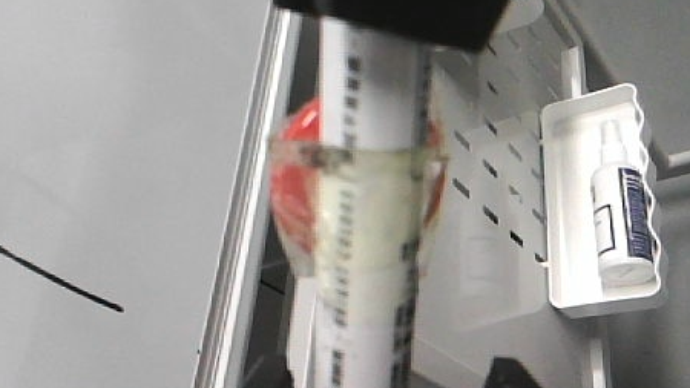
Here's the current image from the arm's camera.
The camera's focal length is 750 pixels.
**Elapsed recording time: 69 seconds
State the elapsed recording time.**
The elapsed recording time is 69 seconds.

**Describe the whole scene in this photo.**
A white cylindrical object with dark printed text, wrapped in a band of yellowish clear tape, is close to the camera, with something red behind it. To the right, a white tray with a wavy edge holds a white spray bottle with a dark label, next to a white panel with rows of slots. On the left is a plain grey-white surface with a short black line on it.

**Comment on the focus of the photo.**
Somewhat blurry, especially the close-up object

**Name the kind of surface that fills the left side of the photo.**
A smooth, pale board-like surface

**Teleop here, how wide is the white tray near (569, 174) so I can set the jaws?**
88 millimeters

